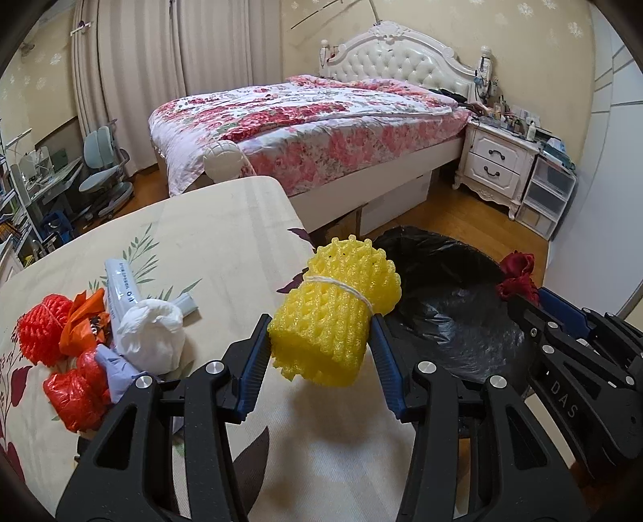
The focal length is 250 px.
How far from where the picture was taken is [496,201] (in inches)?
55.23

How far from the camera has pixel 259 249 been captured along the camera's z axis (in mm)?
223

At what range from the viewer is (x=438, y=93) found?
1358 mm

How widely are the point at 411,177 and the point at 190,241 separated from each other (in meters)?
1.168

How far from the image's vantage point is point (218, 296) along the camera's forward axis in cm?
18.2

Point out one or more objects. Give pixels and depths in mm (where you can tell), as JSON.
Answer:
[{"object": "black-lined trash bin", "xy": [442, 321], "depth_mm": 332}, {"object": "red net", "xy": [38, 333]}, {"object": "ribbon", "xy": [517, 275], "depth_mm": 135}, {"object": "floral tablecloth", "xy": [225, 249], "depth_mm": 223}, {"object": "red bag", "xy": [74, 396]}, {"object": "tube", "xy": [121, 285], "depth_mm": 156}]

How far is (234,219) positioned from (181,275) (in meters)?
0.090

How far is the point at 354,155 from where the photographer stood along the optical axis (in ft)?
2.620

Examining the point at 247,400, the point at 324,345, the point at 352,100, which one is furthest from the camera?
the point at 352,100

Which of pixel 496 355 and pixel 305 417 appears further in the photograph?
pixel 496 355

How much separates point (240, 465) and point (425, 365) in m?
0.113

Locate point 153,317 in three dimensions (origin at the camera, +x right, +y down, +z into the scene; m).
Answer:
(-0.101, 0.035, 0.120)

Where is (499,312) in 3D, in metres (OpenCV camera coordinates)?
(0.241, 0.073, 0.270)

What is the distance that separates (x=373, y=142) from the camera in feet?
2.693

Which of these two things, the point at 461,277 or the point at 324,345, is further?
the point at 461,277

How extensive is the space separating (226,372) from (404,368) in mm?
59

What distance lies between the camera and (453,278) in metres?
0.346

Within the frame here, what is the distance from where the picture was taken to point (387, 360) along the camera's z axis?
0.082 metres
